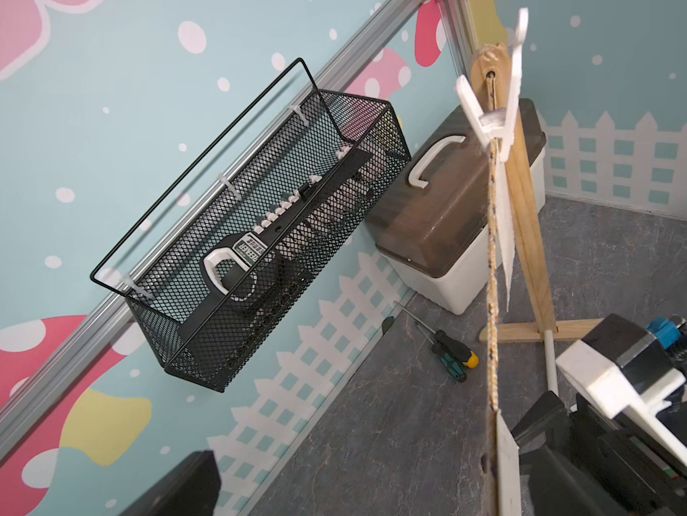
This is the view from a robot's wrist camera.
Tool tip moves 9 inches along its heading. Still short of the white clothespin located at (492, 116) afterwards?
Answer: no
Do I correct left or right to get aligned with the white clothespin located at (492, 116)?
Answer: right
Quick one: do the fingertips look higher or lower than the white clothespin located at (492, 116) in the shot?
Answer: lower
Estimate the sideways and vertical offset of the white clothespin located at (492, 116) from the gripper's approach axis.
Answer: right by 2.7 inches; up by 3.3 inches
